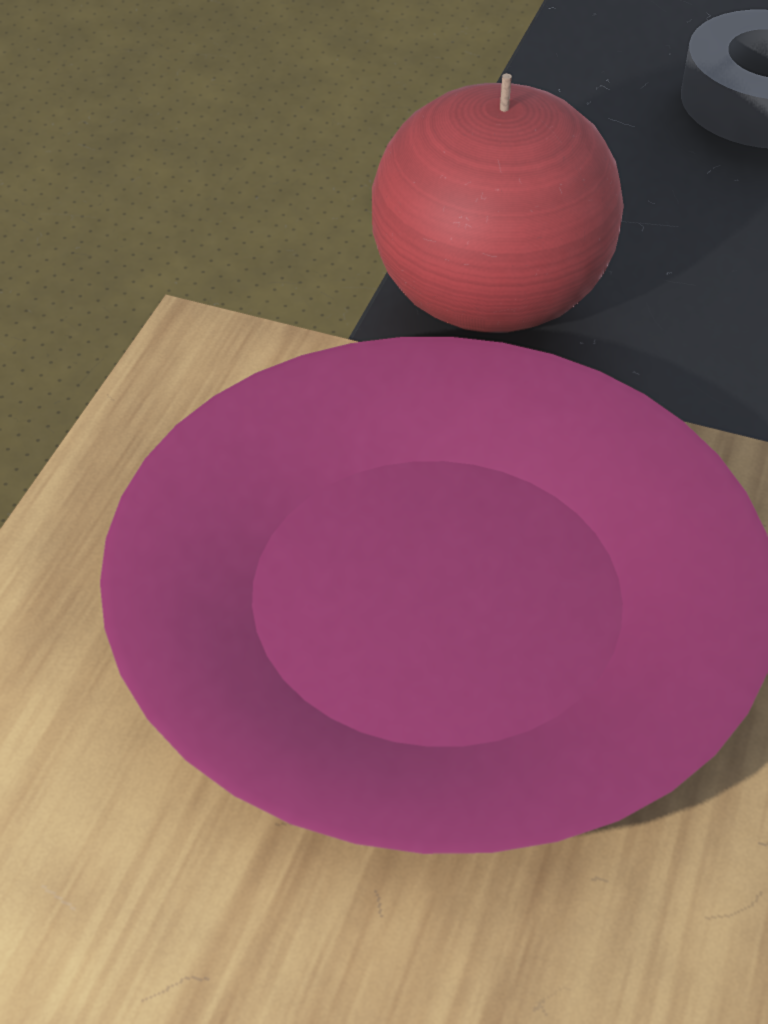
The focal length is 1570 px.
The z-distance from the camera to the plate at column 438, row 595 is 15.5 inches.
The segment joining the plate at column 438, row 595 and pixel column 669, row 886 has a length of 3.7 inches.
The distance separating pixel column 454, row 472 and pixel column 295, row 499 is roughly 1.7 inches.
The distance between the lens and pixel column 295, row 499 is 16.3 inches.
